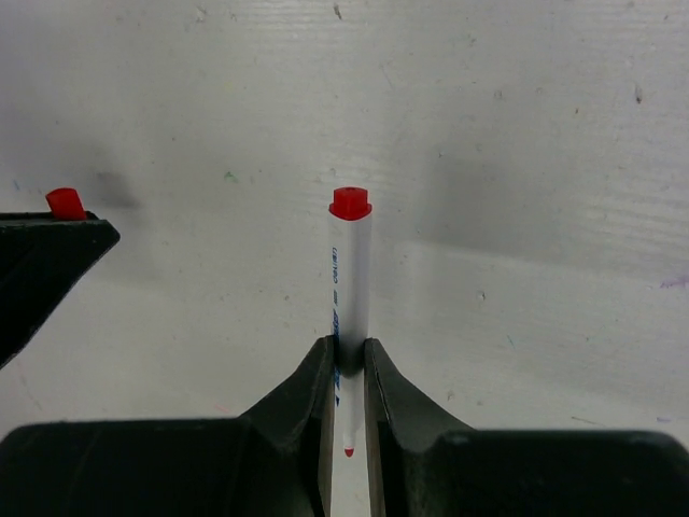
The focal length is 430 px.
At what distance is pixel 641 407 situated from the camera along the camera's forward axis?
190 mm

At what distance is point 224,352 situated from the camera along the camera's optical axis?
0.878 ft

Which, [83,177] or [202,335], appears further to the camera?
[202,335]

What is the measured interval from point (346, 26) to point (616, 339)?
168 millimetres

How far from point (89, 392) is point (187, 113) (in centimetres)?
27.5

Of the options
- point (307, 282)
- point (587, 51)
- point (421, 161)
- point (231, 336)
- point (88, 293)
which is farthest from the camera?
point (88, 293)

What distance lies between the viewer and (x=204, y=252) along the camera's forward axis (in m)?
0.233

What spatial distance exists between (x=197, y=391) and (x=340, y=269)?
22.4 centimetres

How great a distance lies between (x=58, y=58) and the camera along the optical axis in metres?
0.205

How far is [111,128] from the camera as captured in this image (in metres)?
0.214

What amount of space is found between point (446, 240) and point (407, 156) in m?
0.040

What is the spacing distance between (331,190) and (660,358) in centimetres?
15.8

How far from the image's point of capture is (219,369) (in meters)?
0.278

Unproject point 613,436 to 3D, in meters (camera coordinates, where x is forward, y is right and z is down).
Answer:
(0.038, 0.024, 0.016)

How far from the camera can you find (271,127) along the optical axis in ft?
0.606

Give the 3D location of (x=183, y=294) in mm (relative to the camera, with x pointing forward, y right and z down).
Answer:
(255, -102, 18)

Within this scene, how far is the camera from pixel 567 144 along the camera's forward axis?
150 mm

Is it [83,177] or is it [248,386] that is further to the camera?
[248,386]

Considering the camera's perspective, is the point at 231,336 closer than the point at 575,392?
No

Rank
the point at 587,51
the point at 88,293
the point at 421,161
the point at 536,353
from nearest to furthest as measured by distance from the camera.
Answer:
the point at 587,51 → the point at 421,161 → the point at 536,353 → the point at 88,293

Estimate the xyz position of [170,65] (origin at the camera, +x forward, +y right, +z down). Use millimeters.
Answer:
(187, -81, -89)

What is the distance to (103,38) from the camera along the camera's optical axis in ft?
0.626

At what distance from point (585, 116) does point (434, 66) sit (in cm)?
5.5
